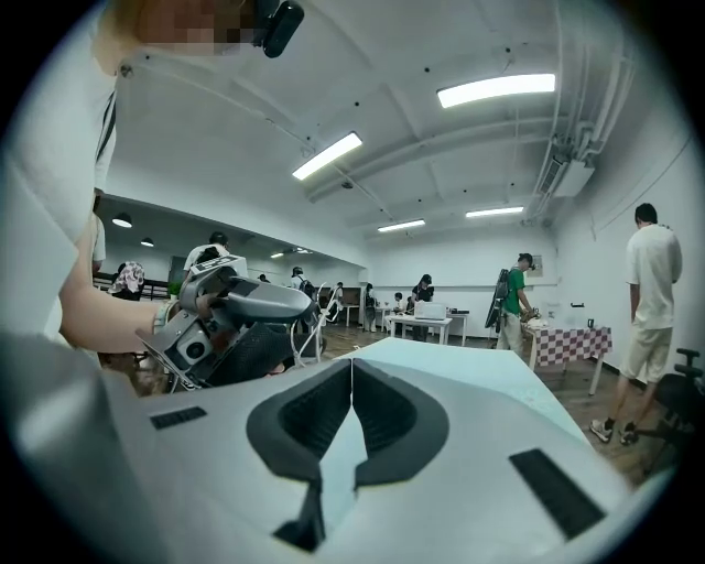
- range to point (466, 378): 0.45 meters
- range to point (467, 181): 2.75 meters
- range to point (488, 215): 3.24 meters
